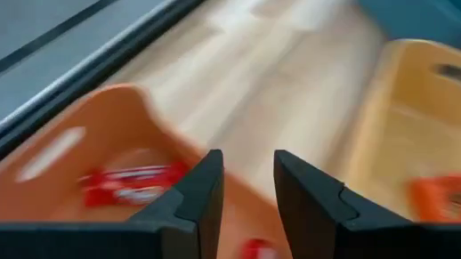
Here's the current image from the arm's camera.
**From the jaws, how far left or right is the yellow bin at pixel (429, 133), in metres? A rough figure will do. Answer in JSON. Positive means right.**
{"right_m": 0.20}

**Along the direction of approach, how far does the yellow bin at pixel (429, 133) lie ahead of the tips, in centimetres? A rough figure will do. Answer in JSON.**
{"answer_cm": 17}

